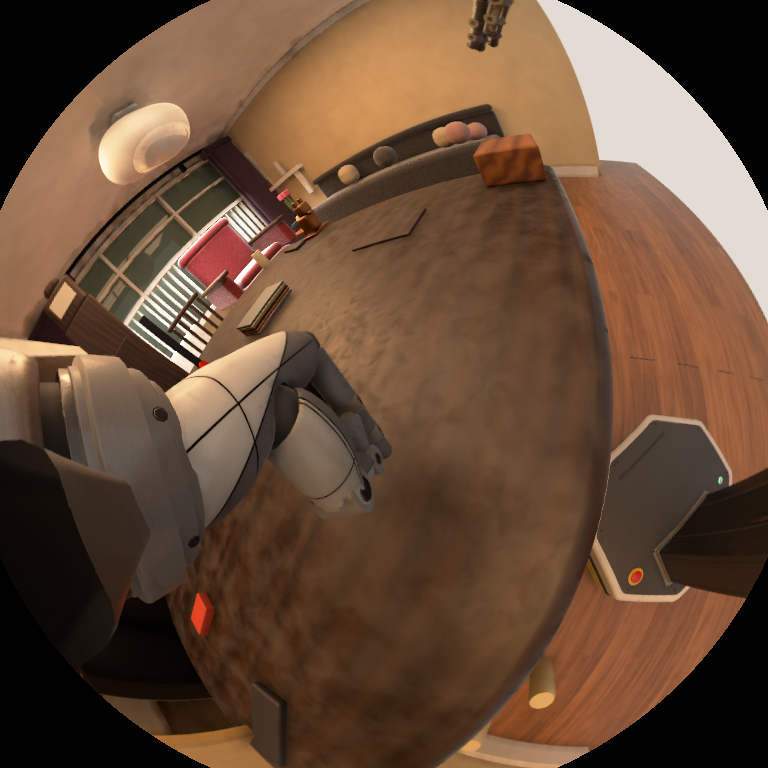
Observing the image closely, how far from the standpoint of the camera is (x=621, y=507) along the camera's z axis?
0.39 m

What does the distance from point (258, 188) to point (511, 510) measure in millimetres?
4972

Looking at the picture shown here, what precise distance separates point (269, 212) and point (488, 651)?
4.91 m

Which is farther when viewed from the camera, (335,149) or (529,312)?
(335,149)

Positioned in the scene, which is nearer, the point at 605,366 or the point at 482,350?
the point at 605,366

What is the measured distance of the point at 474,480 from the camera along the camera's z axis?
0.17 metres

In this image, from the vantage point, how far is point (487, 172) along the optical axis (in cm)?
38.9

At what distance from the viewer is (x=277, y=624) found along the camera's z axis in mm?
167

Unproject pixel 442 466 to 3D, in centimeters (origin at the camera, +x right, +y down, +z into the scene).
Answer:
(4.7, 6.6, 19.3)

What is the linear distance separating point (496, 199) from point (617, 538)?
842 millimetres

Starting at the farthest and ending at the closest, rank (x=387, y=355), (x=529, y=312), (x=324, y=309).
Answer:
1. (x=324, y=309)
2. (x=387, y=355)
3. (x=529, y=312)

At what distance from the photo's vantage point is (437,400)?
8.97 inches

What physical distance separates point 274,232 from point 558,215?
3.26 metres

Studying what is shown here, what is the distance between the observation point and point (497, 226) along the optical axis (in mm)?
326

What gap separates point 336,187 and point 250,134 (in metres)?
1.92

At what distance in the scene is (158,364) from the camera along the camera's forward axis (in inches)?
60.82

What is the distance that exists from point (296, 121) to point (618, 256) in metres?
4.07

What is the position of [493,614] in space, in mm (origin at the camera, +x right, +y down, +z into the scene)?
(75, 157, 110)

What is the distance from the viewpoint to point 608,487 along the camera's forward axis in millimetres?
441

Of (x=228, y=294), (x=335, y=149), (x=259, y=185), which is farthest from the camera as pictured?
(x=259, y=185)

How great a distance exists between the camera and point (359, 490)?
0.10 m

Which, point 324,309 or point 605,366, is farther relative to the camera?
point 324,309

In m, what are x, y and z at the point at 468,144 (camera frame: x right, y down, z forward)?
(0.704, -1.994, 1.358)
